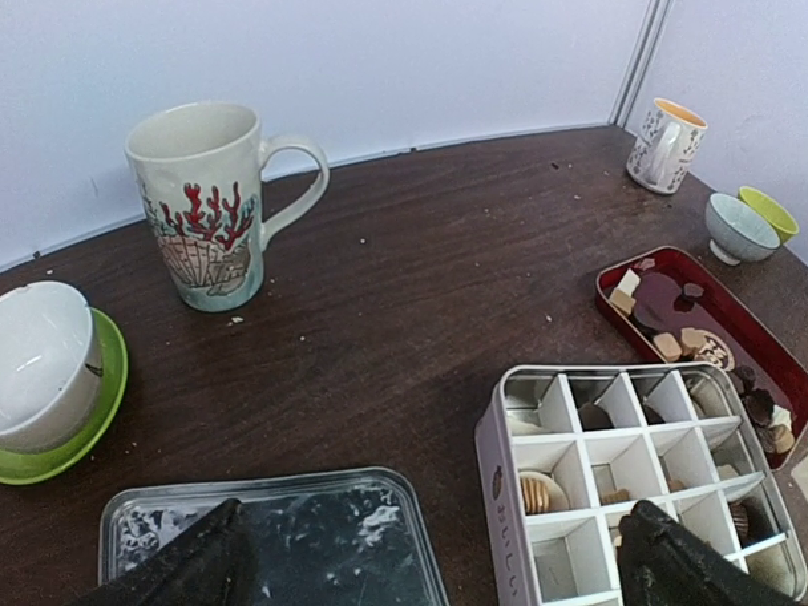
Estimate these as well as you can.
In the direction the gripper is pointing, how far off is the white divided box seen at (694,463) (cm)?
11.4

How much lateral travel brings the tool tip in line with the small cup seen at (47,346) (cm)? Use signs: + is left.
27.2

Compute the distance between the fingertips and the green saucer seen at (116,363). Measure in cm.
27.2

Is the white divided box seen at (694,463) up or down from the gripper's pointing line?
down

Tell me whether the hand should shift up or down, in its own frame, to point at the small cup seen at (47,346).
down

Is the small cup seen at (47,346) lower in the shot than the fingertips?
no

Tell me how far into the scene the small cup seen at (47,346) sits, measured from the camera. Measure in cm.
23.1

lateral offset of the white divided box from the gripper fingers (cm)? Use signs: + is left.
-16.4

